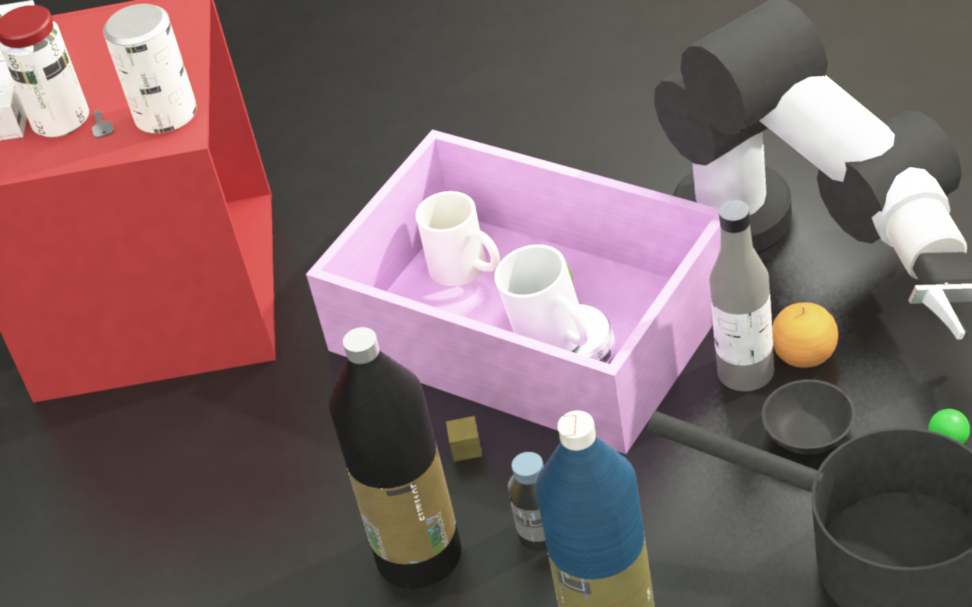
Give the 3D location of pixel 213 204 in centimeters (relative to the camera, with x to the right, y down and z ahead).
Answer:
(-28.4, -10.3, 197.6)

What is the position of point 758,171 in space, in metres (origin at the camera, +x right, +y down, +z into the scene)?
(0.303, -0.147, 2.116)

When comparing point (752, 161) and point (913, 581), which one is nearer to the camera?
point (913, 581)

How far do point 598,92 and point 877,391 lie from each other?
61.4 cm

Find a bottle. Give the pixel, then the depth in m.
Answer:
(592,521), 1.610 m

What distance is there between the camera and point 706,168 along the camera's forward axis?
82.82 inches

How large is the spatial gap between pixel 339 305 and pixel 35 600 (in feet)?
1.456

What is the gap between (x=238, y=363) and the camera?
2.140m

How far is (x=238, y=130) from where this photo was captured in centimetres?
226.9

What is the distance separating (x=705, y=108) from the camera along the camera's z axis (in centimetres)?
200.0

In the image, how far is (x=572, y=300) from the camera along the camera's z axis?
1.997 meters

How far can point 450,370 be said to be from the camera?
203.5 centimetres

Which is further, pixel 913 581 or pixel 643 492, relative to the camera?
pixel 643 492

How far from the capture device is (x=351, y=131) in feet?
7.926

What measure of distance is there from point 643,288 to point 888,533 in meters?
0.434

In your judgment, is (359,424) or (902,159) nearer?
(359,424)

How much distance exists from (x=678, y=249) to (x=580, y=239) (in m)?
0.132

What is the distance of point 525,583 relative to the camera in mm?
1867
